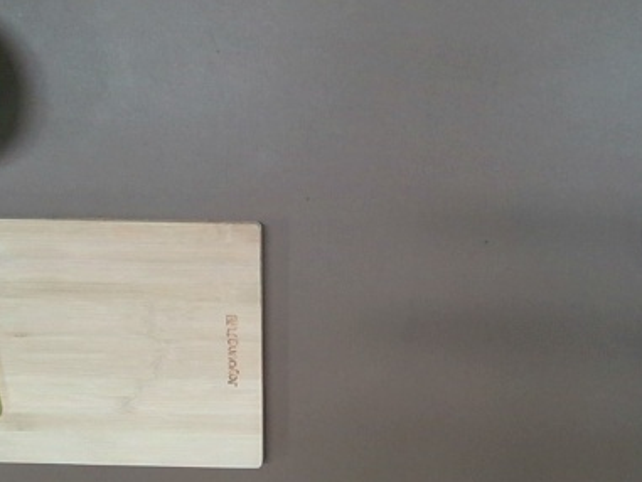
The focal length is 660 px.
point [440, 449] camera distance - 62.7 cm
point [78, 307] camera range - 60.0 cm
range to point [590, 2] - 56.0 cm
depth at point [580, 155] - 58.1 cm
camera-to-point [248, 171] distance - 58.8 cm
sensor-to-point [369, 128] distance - 58.1 cm
